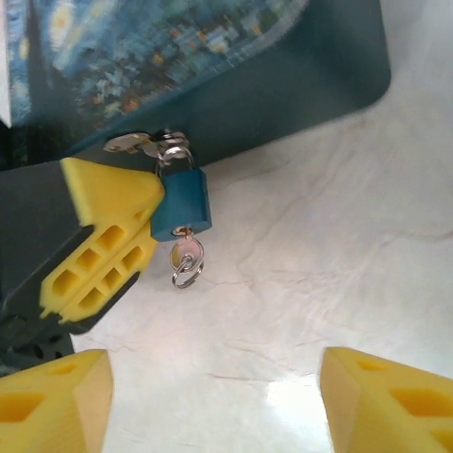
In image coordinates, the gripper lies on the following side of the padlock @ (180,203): right.
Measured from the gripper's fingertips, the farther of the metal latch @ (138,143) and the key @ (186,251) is the metal latch.
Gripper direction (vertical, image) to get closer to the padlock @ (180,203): up.
